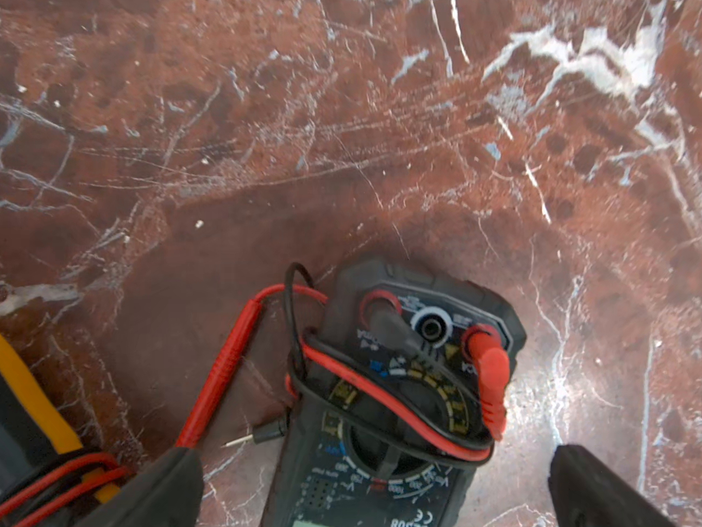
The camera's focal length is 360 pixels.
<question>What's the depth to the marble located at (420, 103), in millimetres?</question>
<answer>164 millimetres</answer>
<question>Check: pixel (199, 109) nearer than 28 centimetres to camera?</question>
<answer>yes</answer>
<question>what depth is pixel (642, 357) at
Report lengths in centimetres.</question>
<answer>16.1 centimetres</answer>
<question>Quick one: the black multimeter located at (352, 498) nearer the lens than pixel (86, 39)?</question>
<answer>yes</answer>
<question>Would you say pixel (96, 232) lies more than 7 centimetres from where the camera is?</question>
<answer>yes</answer>
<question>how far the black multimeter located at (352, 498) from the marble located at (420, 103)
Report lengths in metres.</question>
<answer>0.151 metres</answer>
